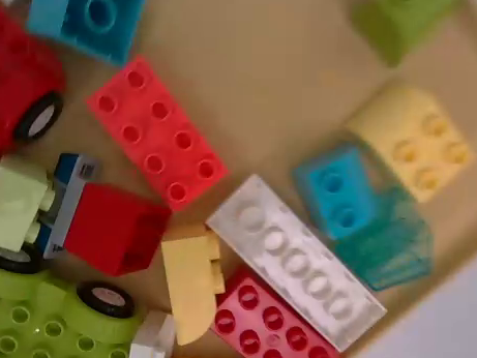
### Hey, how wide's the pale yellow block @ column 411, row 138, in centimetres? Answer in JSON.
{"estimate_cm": 3.6}

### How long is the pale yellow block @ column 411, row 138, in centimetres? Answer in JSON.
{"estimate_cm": 5.2}

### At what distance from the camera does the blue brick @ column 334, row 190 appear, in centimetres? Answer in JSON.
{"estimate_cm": 17.4}

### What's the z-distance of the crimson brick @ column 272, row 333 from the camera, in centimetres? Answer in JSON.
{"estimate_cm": 19.7}

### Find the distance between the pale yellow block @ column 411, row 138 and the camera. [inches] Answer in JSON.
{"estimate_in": 7.2}

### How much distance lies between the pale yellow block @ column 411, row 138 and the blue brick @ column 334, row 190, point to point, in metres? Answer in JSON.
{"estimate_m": 0.046}

